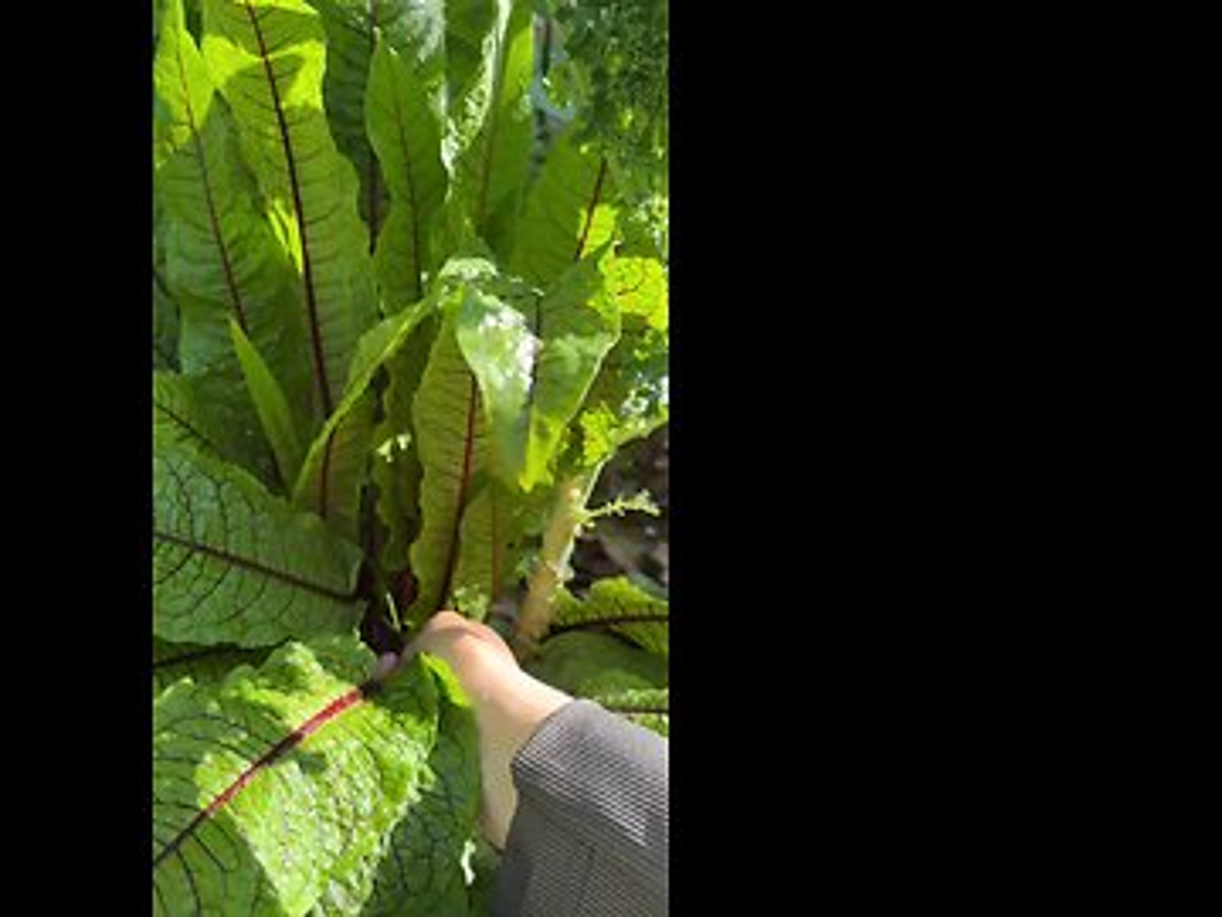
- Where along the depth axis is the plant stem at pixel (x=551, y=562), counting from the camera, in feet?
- Its depth is about 5.6 feet.
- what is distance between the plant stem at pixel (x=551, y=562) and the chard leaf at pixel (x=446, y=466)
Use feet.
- It comes to 0.4 feet.
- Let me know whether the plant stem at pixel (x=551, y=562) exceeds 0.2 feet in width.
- No
